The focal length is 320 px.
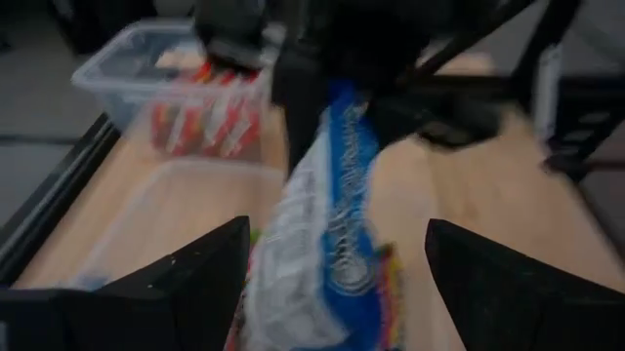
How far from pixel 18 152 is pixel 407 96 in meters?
2.39

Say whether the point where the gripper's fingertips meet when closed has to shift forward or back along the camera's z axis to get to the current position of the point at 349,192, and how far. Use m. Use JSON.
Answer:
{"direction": "forward", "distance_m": 0.051}

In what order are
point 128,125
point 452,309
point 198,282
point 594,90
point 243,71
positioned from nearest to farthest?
point 198,282 < point 452,309 < point 243,71 < point 128,125 < point 594,90

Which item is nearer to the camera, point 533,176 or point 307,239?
point 307,239

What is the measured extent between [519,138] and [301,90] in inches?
20.39

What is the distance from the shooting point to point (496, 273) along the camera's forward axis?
71 mm

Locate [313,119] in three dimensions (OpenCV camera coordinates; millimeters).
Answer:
(0, -32, 170)

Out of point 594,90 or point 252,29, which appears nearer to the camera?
point 252,29

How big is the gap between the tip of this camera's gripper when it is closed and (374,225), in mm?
317

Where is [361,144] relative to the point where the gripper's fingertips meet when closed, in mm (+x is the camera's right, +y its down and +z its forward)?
(16, -38, 65)

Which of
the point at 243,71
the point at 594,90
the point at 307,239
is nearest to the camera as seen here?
the point at 307,239

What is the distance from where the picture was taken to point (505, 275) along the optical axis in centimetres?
6.9

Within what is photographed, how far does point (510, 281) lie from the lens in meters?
0.07

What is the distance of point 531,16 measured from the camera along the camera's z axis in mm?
545

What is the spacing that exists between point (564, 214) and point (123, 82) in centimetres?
60.7

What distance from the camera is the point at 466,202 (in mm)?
444

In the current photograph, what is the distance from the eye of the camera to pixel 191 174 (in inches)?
18.86

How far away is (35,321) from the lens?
0.03 meters

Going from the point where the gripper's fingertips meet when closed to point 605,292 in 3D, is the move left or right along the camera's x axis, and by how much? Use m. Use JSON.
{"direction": "right", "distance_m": 0.045}

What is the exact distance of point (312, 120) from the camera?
0.557 feet

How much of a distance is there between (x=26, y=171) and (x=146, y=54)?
1772 millimetres

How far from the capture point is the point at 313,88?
16.5cm

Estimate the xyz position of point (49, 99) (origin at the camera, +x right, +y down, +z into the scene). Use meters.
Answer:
(-1.828, -0.543, 2.153)

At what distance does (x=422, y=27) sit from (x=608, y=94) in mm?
672

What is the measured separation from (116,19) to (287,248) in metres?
3.00

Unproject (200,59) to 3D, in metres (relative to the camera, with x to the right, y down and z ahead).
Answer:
(-0.184, -0.192, 0.507)

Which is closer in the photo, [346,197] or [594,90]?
[346,197]
